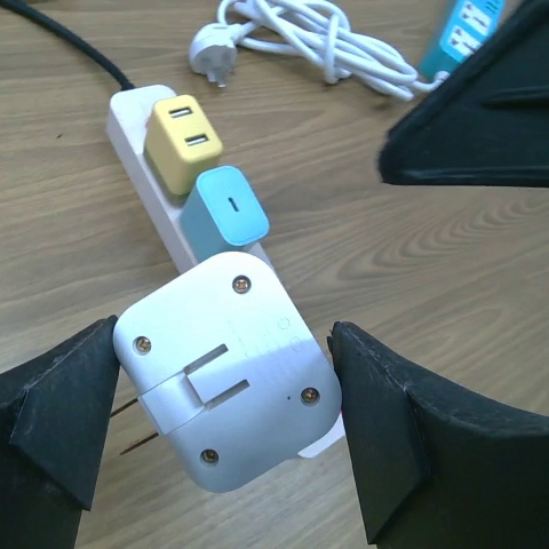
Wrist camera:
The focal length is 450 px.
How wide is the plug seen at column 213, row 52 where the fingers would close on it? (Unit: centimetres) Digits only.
3.4

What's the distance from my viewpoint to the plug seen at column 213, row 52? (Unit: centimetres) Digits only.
32.1

